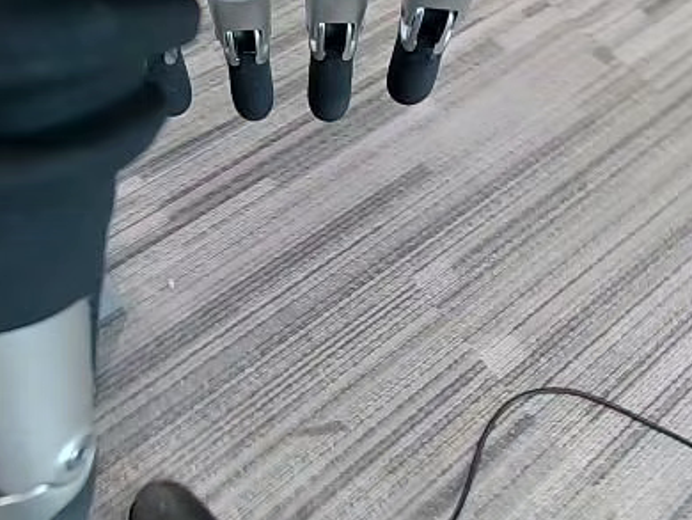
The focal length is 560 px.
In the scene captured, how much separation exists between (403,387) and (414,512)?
4.50 inches

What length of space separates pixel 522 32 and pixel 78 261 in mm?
850

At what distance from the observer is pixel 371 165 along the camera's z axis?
0.68 m

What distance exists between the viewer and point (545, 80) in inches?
30.52

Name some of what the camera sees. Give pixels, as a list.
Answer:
- floor (593,206)

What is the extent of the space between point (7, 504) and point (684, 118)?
0.89 m

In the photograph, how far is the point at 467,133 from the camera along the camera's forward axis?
0.72m

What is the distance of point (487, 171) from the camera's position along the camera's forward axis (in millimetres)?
703

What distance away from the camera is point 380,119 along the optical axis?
71.2 centimetres

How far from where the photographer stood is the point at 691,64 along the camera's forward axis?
0.82 metres

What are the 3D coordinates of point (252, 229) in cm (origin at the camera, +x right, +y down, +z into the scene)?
(-10.6, -3.4, 62.6)

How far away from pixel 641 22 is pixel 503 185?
0.37m

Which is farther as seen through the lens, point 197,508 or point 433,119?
point 433,119

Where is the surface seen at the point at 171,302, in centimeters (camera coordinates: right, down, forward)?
(-18.6, 4.5, 57.9)

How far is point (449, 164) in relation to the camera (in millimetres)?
699

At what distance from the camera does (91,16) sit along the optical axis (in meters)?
0.05

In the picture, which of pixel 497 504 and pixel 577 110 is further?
pixel 577 110
